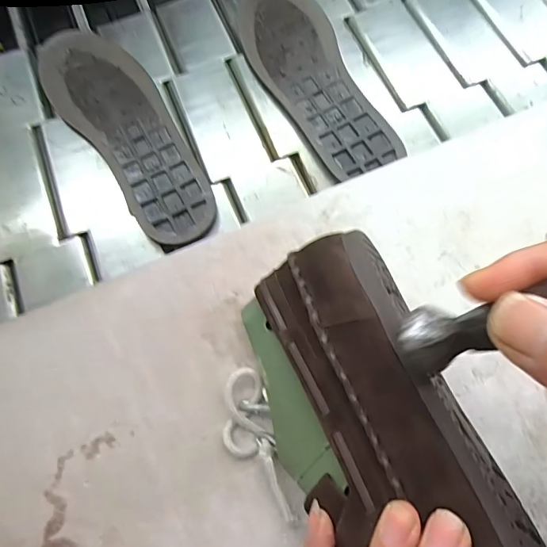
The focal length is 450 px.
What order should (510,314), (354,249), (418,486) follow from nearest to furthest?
(510,314) < (418,486) < (354,249)

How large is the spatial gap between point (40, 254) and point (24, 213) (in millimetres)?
42

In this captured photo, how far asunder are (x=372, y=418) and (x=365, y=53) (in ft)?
1.199

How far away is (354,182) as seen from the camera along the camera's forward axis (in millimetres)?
329

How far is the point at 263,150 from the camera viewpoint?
0.403 m

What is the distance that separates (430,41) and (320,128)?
15.2 cm

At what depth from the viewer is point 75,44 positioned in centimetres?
44.3

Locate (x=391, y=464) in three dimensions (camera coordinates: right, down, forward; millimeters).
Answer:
(51, 82, 195)

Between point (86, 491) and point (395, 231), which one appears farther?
point (395, 231)

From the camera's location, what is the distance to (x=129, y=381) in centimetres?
27.8

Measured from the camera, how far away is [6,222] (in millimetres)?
384

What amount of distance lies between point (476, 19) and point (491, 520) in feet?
1.482

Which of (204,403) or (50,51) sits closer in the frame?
(204,403)

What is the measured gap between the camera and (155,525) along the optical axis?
0.819ft

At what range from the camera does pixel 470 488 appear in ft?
0.616

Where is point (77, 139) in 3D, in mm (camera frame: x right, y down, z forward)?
(-178, -122, 412)

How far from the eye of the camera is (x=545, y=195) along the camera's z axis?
0.317 metres

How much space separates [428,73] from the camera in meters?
0.429

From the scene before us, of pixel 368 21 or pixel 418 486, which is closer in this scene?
pixel 418 486

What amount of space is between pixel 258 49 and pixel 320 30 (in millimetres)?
63

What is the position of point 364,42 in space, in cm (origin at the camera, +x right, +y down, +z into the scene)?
(8.9, -22.6, 44.4)

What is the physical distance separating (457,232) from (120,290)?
23.1 cm

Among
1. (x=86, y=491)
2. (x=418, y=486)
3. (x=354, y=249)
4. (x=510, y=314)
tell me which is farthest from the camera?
(x=86, y=491)
